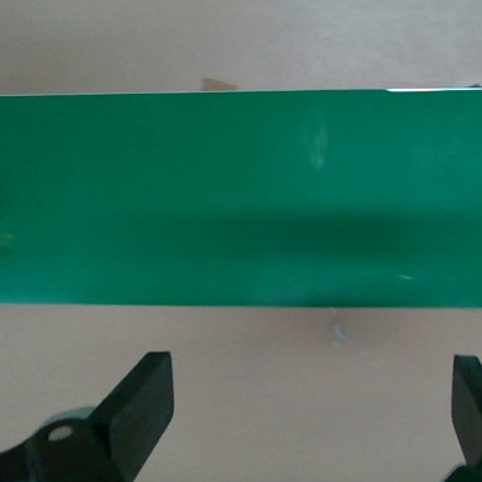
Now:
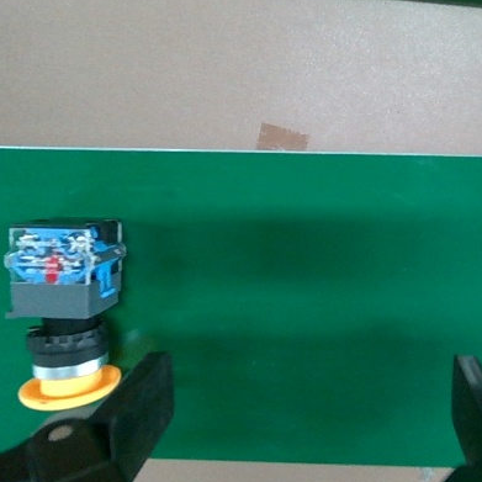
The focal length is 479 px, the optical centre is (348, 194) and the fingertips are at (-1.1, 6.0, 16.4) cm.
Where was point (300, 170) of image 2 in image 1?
[203, 104]
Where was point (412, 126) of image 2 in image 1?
[313, 75]
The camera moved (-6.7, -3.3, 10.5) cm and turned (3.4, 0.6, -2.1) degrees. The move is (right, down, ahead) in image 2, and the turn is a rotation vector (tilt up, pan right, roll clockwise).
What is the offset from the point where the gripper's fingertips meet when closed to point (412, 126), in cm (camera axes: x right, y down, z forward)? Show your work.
In image 1: (313, 75)
Lens distortion: small
Without the rotation = (313, 75) rotated by (-3.4, -0.6, 2.1) degrees = (312, 103)
Disparity in x = 312 − 412 = -100 px
Pixels from centre = 312 − 348 = -36 px
Depth = (focal length × move right − pixels from centre × move ahead) ÷ disparity = (479 × (-6.7) − (-36) × 10.5) ÷ (-100) = (-3209.3 − (-378)) ÷ (-100) = -2831.3 ÷ (-100) = 28.3 cm
Right of the camera = (x − centre x) × depth ÷ focal length = (412 − 348) × 28.3 ÷ 479 = 3.8 cm
Down from the camera = (y − centre y) × depth ÷ focal length = (126 − 194) × 28.3 ÷ 479 = -4.0 cm
Offset = (right, down, depth) − fingertips = (3.8, -4.0, 28.3) − (-1.1, 6.0, 16.4) = (4.9, -10.0, 11.9) cm
Would closing now pinch that exact spot? no
